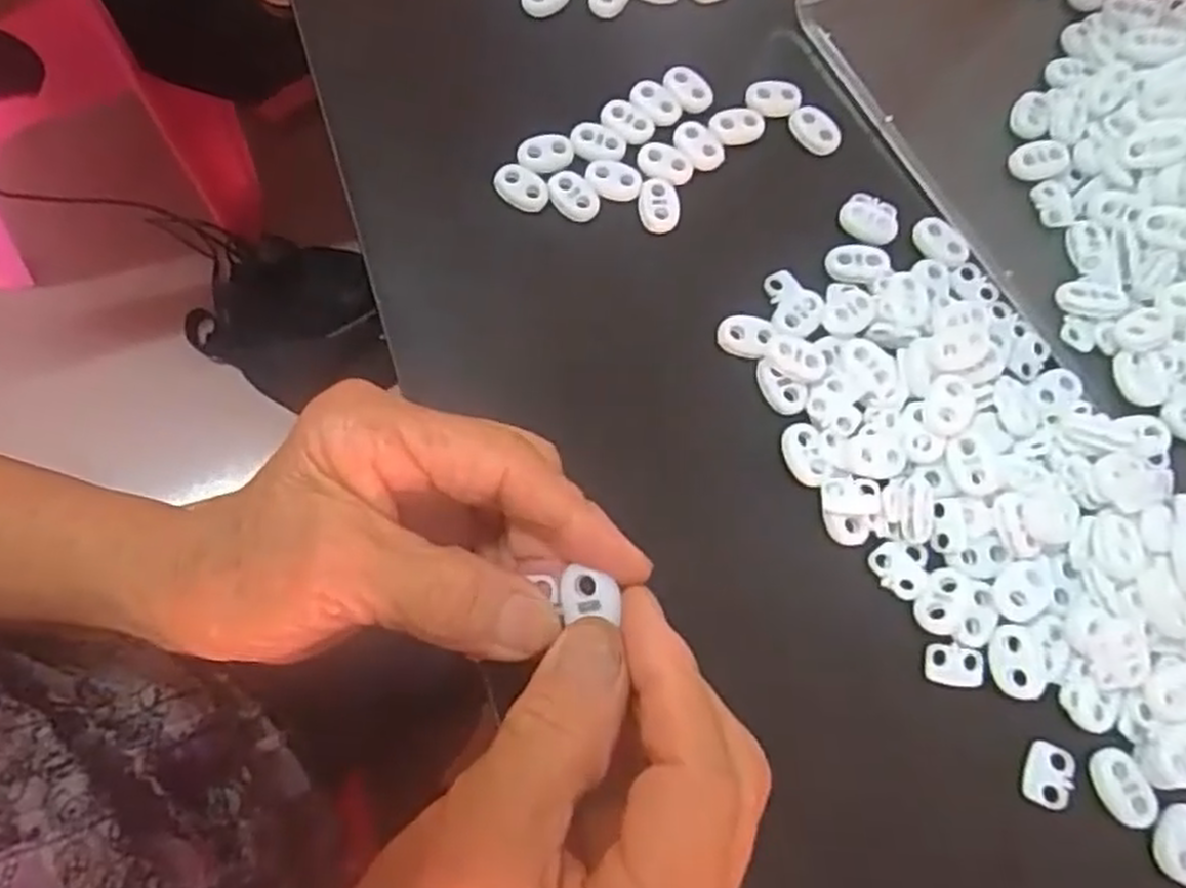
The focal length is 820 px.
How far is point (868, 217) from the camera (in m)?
0.320
